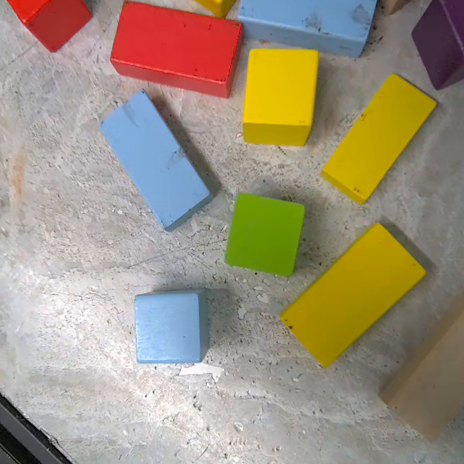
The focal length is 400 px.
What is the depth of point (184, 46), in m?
0.196
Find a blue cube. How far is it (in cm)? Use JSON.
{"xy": [169, 327], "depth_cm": 18.4}
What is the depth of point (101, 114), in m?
0.218
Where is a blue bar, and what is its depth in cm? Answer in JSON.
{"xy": [154, 161], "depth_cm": 19.8}
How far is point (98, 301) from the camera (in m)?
0.218
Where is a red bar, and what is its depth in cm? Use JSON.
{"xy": [176, 45], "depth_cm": 19.6}
